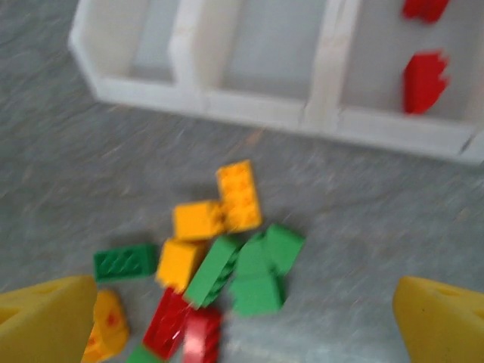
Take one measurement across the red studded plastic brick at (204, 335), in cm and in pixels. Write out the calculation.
Physical size: about 3.2 cm
Endpoints: (186, 334), (219, 337)
Apparent size = sqrt((219 - 186)^2 + (337 - 334)^2) = 33 px
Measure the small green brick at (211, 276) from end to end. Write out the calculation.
Physical size: about 7.0 cm
Endpoints: (194, 305), (234, 238)
Apparent size = sqrt((234 - 194)^2 + (305 - 238)^2) = 78 px
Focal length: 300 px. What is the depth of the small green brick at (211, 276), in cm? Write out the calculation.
Depth = focal length * physical size / apparent size = 300 * 7.0 / 78 = 26.9 cm
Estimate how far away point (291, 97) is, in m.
0.287
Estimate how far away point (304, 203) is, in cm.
27.7
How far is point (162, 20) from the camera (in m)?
0.341
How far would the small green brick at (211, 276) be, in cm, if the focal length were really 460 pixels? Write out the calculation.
Depth = focal length * physical size / apparent size = 460 * 7.0 / 78 = 41.3 cm
